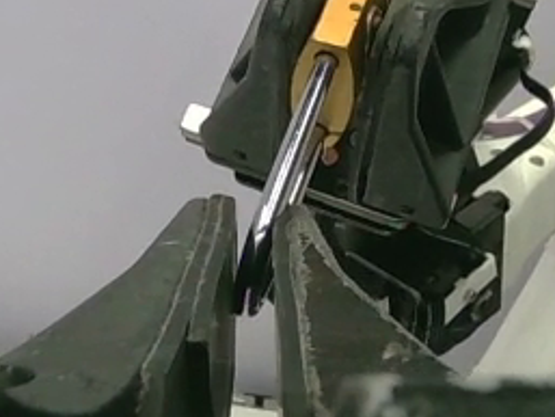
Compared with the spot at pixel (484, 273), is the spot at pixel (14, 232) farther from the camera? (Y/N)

Y

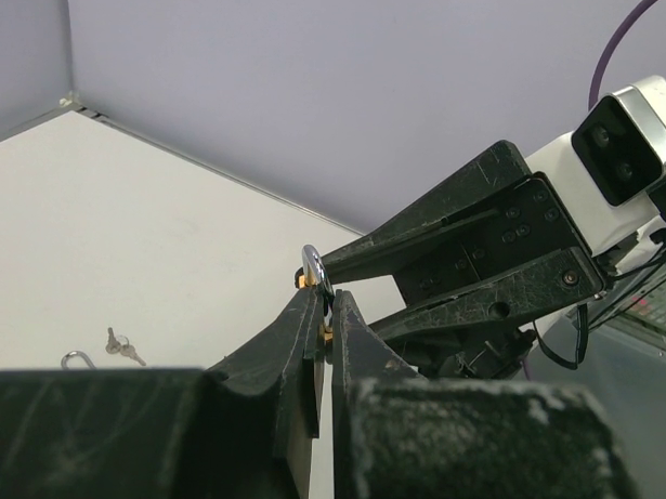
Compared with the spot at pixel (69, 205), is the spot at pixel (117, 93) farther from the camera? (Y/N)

Y

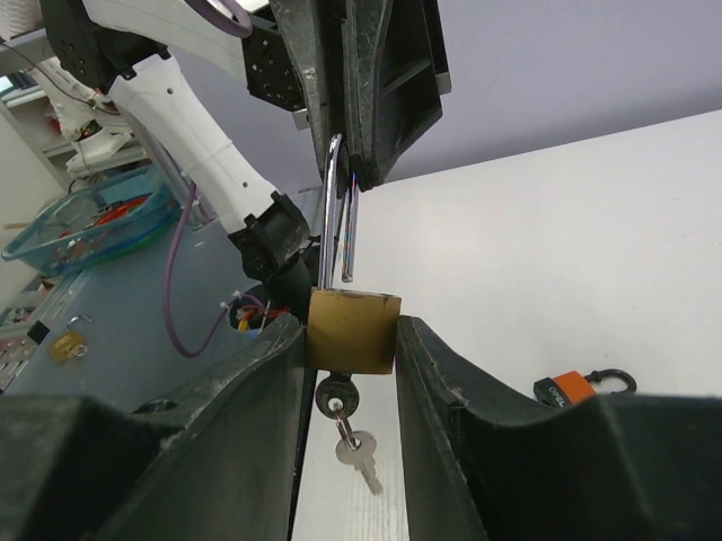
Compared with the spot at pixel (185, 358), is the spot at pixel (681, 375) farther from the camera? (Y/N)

N

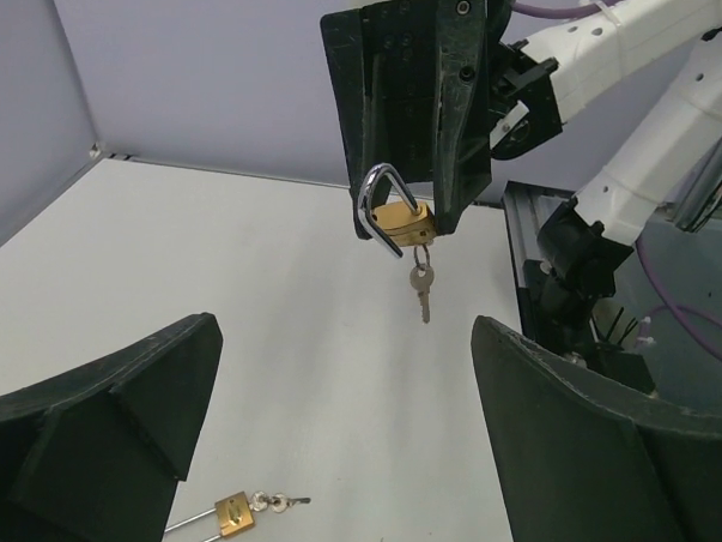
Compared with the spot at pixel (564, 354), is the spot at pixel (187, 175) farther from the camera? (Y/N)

Y

